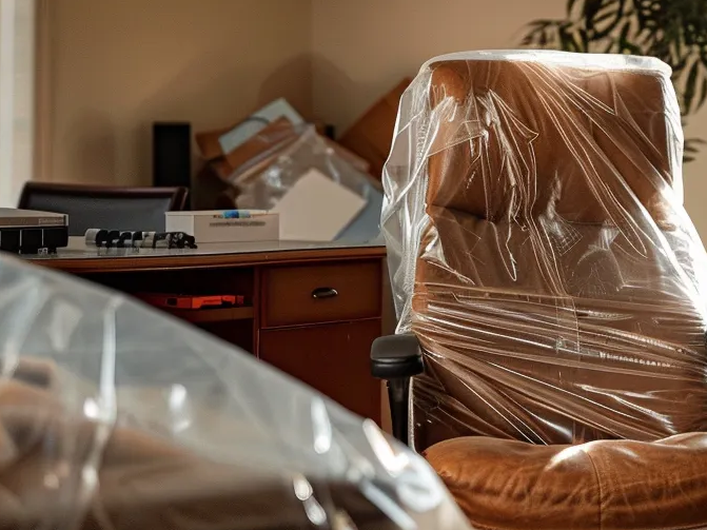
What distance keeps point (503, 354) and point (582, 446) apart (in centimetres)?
36

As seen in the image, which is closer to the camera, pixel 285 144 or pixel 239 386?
pixel 239 386

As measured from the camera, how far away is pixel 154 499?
921mm

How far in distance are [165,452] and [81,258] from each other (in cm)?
162

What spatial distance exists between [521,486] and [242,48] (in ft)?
9.75

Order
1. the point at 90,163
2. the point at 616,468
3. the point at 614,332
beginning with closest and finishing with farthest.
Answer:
1. the point at 616,468
2. the point at 614,332
3. the point at 90,163

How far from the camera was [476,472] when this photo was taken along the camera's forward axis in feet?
6.61

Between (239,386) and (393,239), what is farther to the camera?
(393,239)

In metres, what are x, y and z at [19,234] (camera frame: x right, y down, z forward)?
(-0.55, -0.05, 2.58)

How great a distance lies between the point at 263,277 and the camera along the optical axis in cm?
282

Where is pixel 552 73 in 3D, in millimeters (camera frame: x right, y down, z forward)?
(344, -333, 2577)

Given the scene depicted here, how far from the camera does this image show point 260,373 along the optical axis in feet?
3.41

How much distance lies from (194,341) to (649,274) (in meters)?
1.59

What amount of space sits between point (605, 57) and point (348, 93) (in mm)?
2338

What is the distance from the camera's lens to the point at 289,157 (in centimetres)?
435

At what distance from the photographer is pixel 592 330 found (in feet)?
8.12

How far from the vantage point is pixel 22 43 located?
13.4 ft

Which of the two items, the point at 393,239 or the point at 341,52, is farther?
the point at 341,52

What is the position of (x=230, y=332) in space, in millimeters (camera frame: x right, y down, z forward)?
(-234, 130, 2917)

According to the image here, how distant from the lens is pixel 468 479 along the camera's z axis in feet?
6.60

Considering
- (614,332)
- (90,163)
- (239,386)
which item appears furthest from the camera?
(90,163)

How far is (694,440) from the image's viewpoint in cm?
209

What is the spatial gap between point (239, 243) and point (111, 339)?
6.59ft
